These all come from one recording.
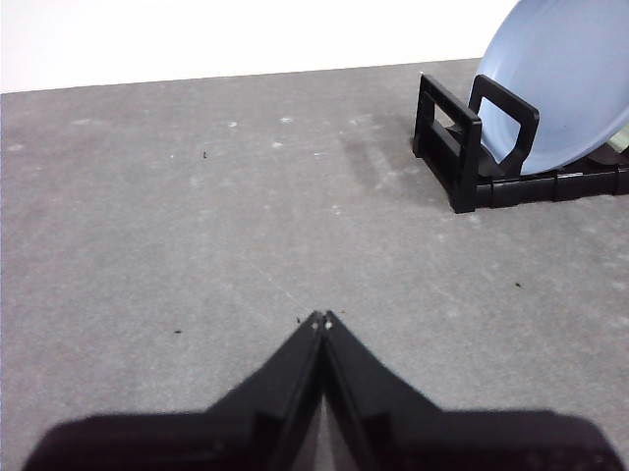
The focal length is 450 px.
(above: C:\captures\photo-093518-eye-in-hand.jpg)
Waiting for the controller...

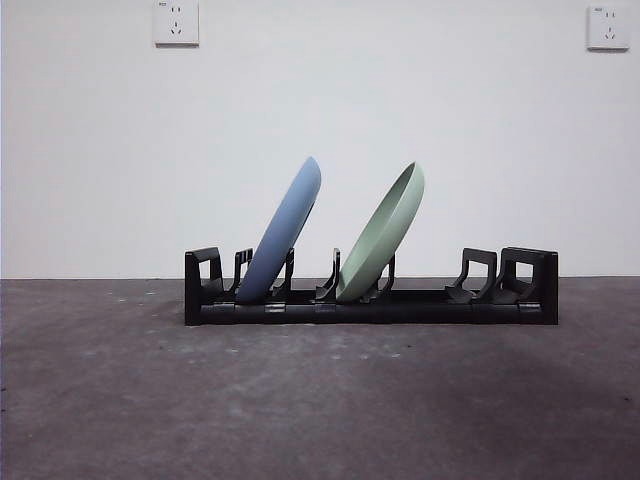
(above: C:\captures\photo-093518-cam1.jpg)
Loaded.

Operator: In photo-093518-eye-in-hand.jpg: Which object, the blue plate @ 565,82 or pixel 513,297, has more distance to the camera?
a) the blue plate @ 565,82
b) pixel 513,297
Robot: a
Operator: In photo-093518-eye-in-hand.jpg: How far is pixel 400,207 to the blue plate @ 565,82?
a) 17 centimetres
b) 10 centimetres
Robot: a
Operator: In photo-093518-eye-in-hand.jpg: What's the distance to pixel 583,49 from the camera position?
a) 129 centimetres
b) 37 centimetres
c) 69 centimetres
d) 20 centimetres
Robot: b
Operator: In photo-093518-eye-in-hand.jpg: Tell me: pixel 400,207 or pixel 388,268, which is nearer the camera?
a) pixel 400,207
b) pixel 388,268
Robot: b
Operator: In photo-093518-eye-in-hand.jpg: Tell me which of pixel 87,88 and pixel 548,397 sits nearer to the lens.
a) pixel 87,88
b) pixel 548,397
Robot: b
